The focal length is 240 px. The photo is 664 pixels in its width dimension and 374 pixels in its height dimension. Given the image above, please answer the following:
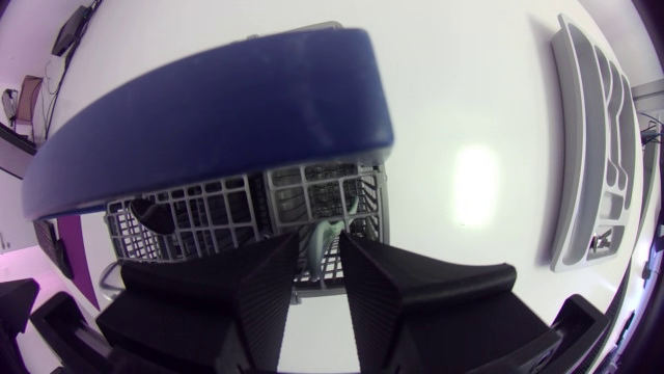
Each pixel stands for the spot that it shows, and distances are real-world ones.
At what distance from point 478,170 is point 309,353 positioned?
300mm

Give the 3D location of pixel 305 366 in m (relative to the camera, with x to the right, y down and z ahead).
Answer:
(-0.023, 0.260, 0.243)

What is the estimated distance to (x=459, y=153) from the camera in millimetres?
215

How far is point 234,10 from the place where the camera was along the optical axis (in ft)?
0.80

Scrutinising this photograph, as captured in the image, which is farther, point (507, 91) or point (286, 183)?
point (507, 91)

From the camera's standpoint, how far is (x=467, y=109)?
0.697 feet

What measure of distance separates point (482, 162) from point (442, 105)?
7.6 centimetres

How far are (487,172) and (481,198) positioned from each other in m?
0.03

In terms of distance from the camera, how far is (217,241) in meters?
0.13

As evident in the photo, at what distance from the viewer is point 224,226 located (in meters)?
0.12

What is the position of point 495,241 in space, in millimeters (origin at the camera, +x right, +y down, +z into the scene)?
(199, 76, 210)

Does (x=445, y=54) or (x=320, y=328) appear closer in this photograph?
(x=445, y=54)

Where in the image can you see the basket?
[310, 192]

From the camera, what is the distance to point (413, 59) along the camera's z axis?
21.9 centimetres

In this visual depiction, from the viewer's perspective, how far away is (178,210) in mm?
130

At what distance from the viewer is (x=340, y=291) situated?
0.11 metres

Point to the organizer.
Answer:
(597,156)

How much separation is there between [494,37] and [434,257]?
0.28m

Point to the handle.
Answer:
(229,104)
